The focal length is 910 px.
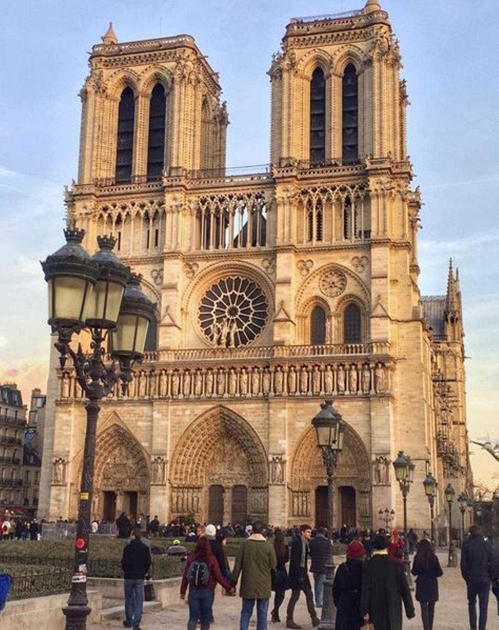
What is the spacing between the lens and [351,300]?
4094 centimetres

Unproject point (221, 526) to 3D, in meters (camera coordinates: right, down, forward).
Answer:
(-1.20, 9.12, 39.47)

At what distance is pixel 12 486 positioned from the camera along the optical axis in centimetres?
5525

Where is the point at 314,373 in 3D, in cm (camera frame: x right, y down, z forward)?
(283, 252, 3938)

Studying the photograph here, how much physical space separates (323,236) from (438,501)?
13768 mm

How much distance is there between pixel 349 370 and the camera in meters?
38.9

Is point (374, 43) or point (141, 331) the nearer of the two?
point (141, 331)

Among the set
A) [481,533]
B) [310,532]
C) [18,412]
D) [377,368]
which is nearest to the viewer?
[481,533]

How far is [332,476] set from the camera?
50.1ft

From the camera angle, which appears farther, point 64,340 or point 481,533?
point 481,533

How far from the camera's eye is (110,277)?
887 cm

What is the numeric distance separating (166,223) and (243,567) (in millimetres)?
33628

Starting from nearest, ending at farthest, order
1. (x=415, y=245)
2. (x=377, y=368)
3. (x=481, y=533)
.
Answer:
(x=481, y=533) < (x=377, y=368) < (x=415, y=245)

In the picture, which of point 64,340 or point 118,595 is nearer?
point 64,340

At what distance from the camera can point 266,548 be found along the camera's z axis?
10.7m

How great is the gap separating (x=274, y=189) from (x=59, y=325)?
34.5m

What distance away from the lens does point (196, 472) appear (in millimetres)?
40875

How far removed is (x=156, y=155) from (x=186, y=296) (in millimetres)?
8007

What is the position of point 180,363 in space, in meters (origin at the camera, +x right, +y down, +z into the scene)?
(-3.10, 2.20, 41.06)

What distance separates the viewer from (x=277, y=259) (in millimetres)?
41344

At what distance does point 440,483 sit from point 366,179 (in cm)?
1747

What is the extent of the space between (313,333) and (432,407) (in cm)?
781

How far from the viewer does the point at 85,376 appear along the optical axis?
29.8ft
